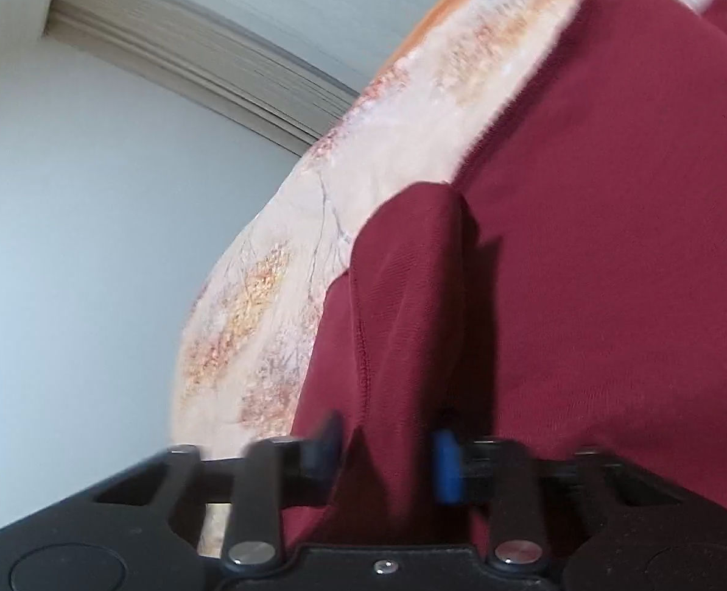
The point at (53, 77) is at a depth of 1.88 metres.
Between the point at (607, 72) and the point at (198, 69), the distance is 2.66 metres.
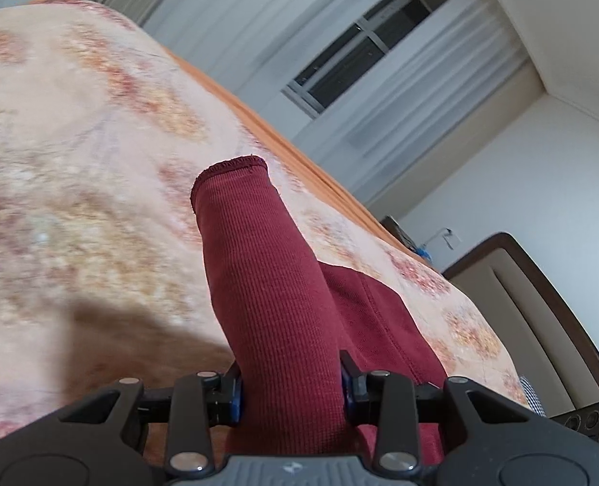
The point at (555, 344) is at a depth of 1.43 metres.
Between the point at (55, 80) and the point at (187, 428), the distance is 0.45 metres.
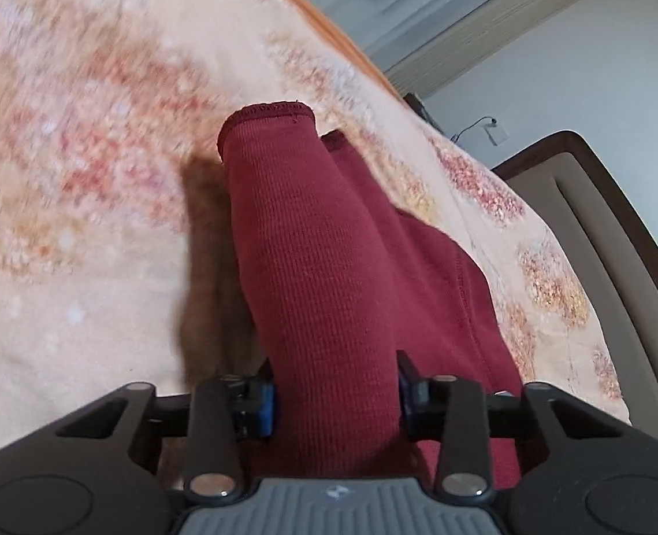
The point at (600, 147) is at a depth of 1.74 metres.
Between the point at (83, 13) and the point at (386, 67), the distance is 2.60 metres.
